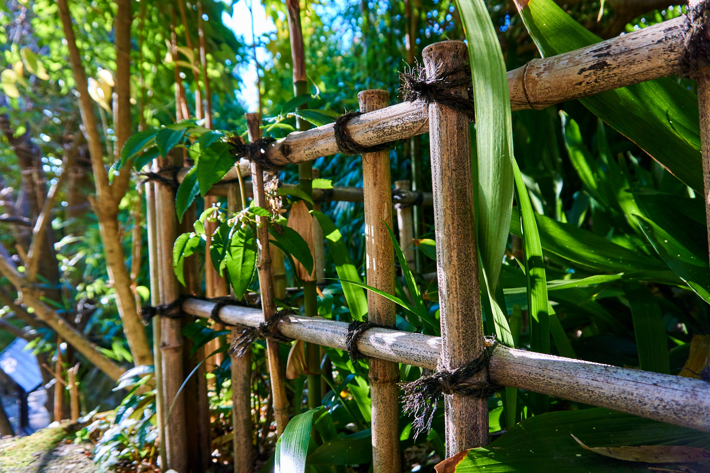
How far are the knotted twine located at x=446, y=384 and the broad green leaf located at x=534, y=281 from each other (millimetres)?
around 189 mm
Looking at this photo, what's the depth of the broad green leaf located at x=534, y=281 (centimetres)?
around 67.0 cm
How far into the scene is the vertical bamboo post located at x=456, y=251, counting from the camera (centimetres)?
around 57.9 cm
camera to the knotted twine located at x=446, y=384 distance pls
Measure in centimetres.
around 58.8 cm
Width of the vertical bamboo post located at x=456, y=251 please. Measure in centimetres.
around 4.2 cm
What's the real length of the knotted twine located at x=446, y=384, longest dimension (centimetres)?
around 13.4 cm
